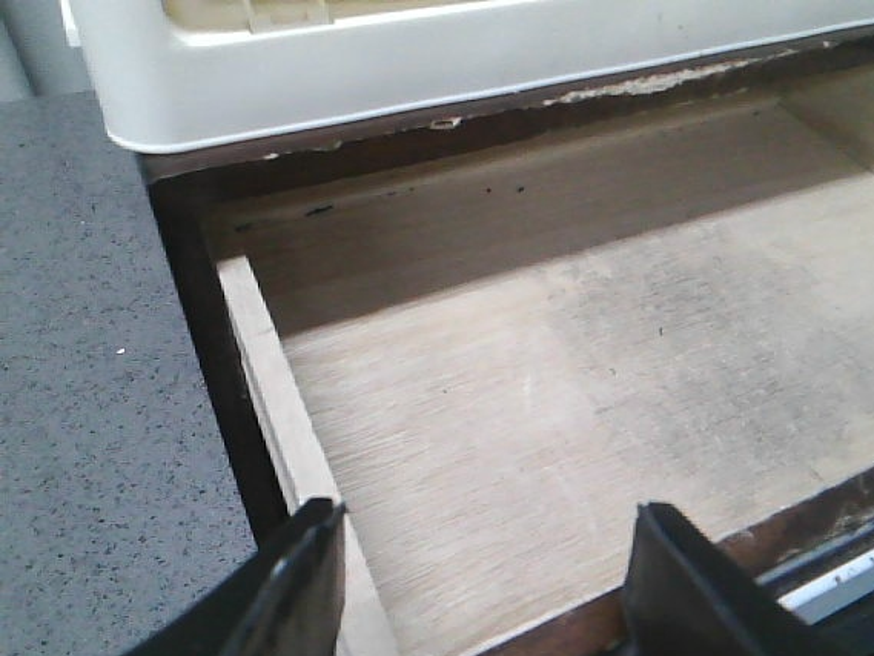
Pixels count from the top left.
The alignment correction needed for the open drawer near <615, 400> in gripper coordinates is 0.045 metres to the right and 0.041 metres down.
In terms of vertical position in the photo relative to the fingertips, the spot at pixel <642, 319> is further up.
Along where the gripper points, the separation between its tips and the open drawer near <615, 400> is 0.143 metres.
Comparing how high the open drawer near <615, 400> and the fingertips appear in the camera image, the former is higher.
